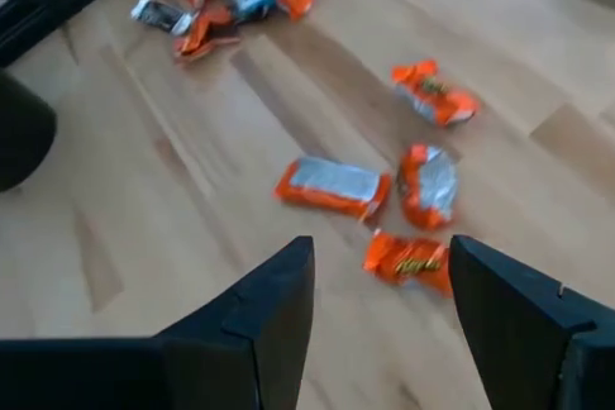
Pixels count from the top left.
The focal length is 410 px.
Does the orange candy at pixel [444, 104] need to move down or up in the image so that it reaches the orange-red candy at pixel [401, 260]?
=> down
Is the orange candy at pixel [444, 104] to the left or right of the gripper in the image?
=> right
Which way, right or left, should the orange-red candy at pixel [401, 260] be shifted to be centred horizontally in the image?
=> left
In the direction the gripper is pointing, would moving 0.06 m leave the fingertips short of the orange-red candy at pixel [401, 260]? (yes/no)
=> Yes.
